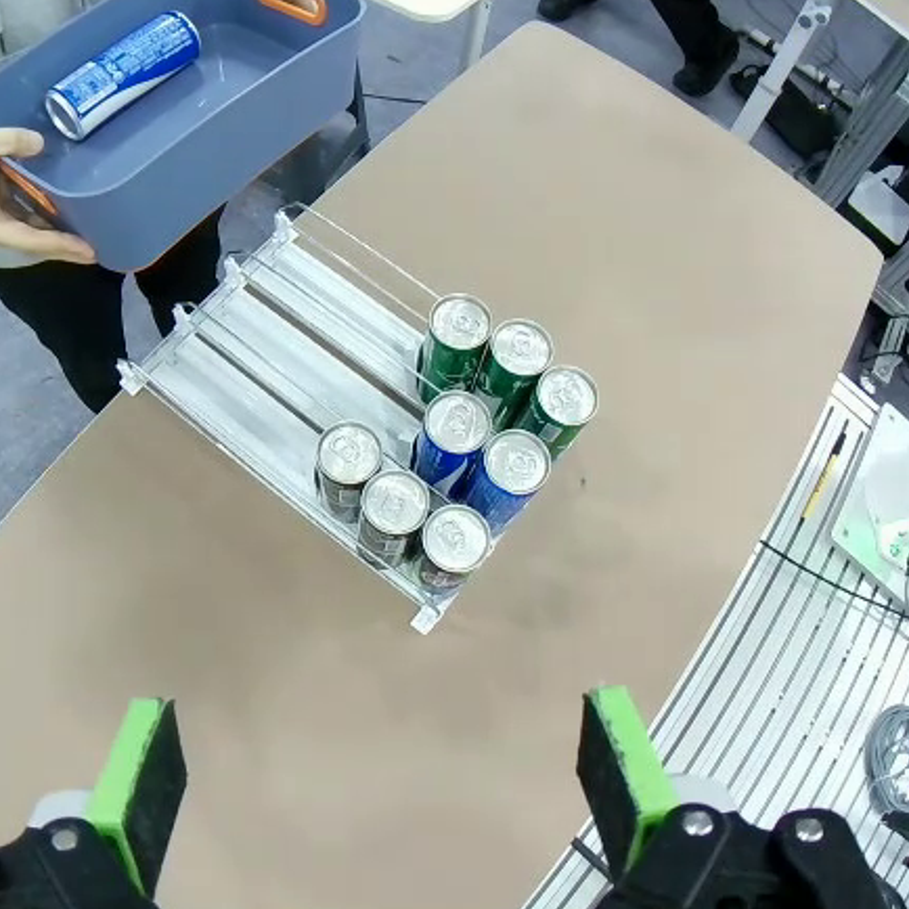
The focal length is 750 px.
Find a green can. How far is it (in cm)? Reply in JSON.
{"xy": [562, 405], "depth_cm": 57.6}
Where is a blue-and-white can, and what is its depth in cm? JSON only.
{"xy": [162, 47], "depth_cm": 53.2}
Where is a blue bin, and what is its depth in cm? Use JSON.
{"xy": [153, 172], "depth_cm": 46.7}
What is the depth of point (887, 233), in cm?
162.4
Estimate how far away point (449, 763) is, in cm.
62.2
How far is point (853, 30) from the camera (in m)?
2.359
